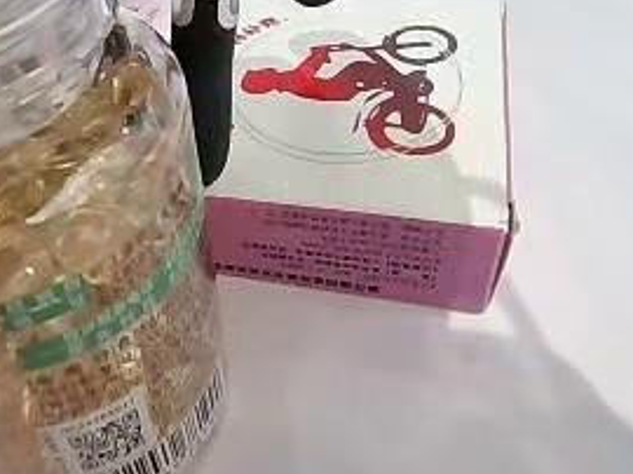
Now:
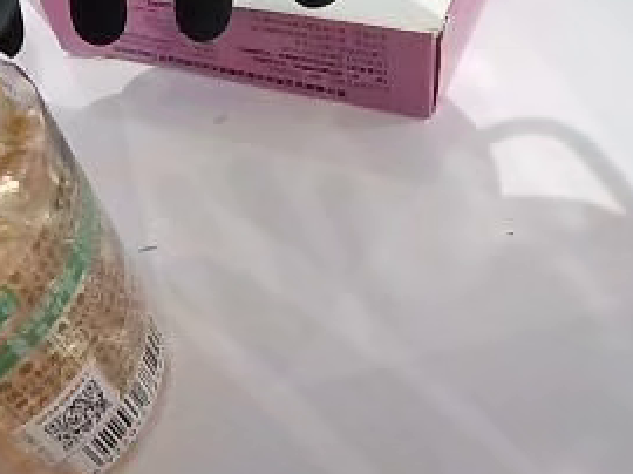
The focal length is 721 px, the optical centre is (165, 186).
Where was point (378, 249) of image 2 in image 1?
[499, 388]
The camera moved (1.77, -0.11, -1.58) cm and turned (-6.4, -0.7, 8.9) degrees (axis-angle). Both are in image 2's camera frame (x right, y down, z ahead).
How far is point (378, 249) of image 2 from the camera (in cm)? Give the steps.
Match in image 1: (499, 388)
Lens distortion: small
Without the rotation = (499, 388) rotated by (6.4, 0.7, -8.9) degrees = (523, 251)
Shift in x = 523 - 378 = 145 px
Pixels from centre = 523 - 165 = 358 px
Depth = (focal length * move right - pixels from centre * move ahead) / shift = (721 * 1.77 - 358 * (-1.58)) / 145 = (1276.17 - (-565.64)) / 145 = 1841.81 / 145 = 12.7 cm
